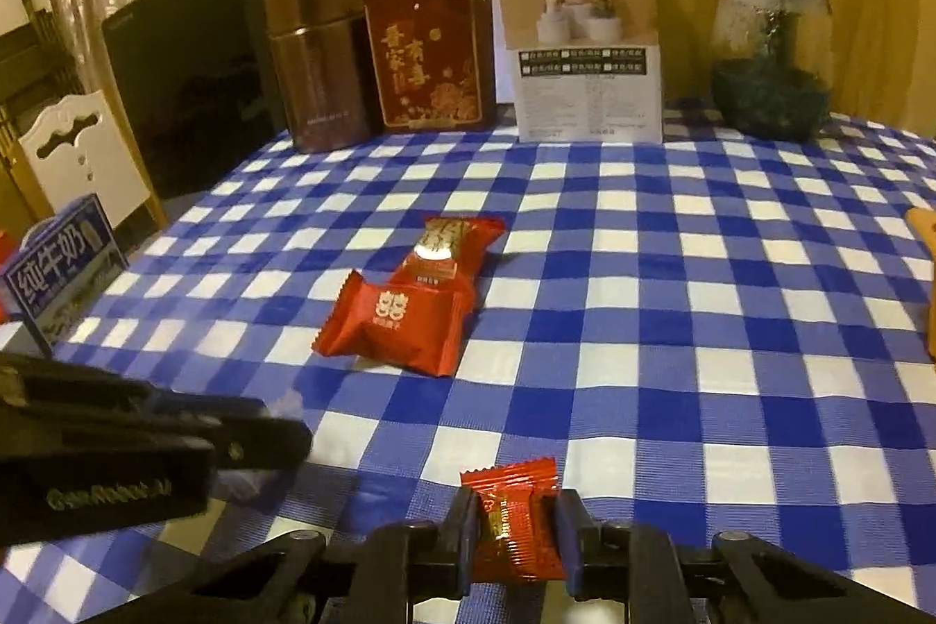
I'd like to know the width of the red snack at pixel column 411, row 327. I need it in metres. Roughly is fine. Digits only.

0.04

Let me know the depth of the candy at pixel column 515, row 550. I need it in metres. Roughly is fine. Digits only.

0.13

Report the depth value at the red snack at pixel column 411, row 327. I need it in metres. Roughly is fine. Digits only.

0.24

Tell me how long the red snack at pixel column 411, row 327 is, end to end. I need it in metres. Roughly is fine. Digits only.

0.06

